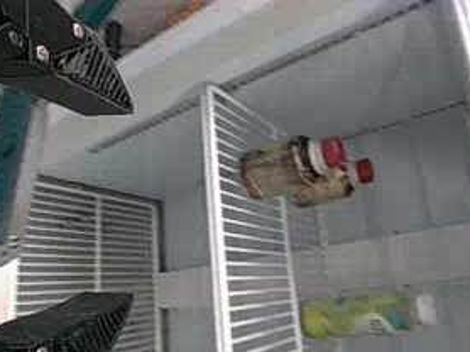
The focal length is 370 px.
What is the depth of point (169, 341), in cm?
87.1
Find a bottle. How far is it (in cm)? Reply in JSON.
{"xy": [279, 168], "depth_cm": 43.7}
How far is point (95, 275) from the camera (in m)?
0.780
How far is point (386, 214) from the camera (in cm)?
66.1
